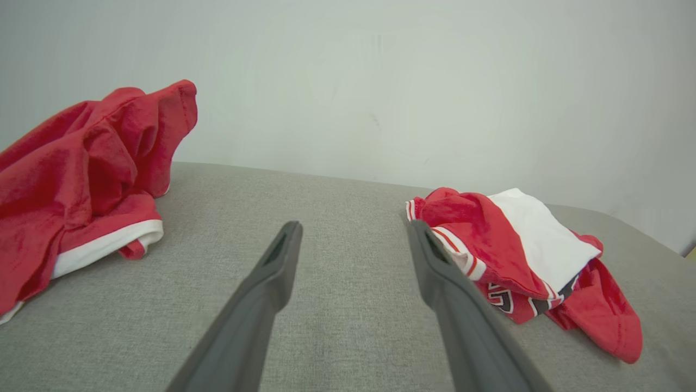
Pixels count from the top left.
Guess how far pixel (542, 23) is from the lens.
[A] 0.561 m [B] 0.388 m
[A]
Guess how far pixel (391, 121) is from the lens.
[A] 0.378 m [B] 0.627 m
[B]
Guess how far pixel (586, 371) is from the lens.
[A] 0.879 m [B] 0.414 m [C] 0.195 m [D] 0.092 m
[C]
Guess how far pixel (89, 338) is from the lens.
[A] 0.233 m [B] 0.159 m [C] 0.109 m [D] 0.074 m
[B]
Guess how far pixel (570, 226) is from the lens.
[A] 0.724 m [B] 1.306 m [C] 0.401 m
[C]
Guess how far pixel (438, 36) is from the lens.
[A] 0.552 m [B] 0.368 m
[A]
